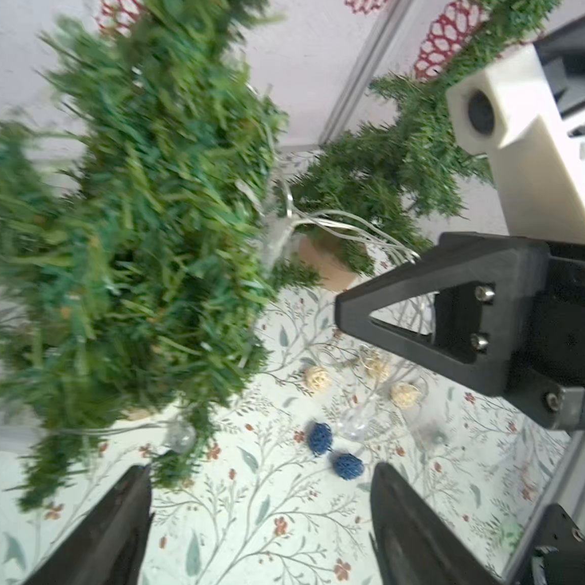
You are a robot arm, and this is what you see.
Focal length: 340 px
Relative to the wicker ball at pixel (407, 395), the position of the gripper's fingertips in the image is lower.
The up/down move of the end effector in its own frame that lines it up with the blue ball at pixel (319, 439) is 8.9 in down.
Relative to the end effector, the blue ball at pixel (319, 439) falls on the right.
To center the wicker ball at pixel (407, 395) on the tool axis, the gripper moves 7.7 in to the right and 9.9 in down.
